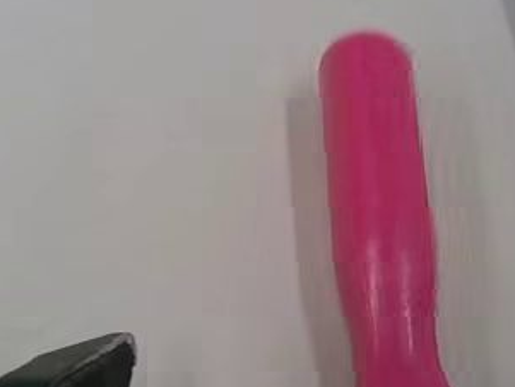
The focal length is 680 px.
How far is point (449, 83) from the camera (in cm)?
17.7
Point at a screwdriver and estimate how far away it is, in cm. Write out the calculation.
Location: (382, 220)
Opposite edges: (357, 370), (438, 361)
Apparent span = sqrt((438 - 357)**2 + (370 - 361)**2) = 81 px
Actual span ~ 1.6 cm
Distance = focal length * actual span / apparent span = 680 * 1.6 / 81 = 13.4 cm
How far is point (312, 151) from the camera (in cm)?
16.5
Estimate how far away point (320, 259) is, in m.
0.15
